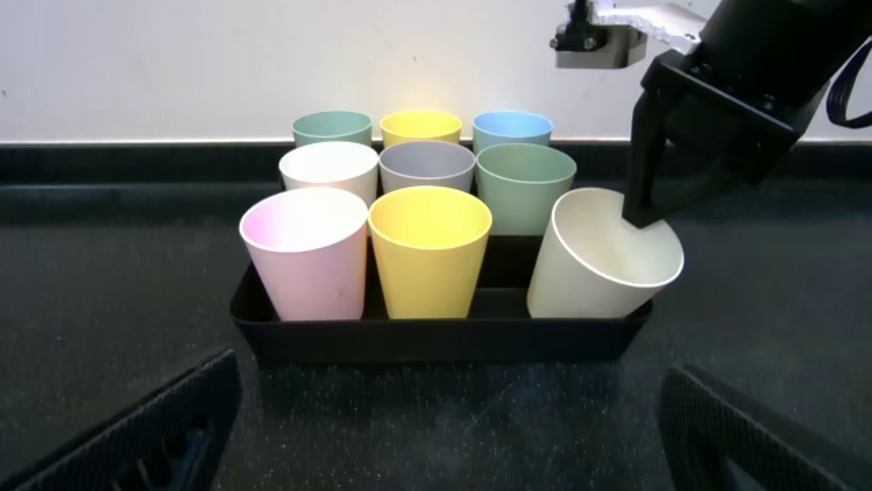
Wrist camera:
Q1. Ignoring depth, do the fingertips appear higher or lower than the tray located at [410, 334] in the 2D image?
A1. lower

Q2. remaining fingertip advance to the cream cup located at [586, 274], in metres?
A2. 0.147

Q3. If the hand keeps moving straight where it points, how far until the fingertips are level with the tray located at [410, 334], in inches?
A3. 5.6

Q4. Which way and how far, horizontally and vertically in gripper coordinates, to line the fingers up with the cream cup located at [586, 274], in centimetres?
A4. right by 7.9, down by 4.9

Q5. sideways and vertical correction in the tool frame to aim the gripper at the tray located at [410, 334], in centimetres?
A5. left by 1.9, down by 9.2

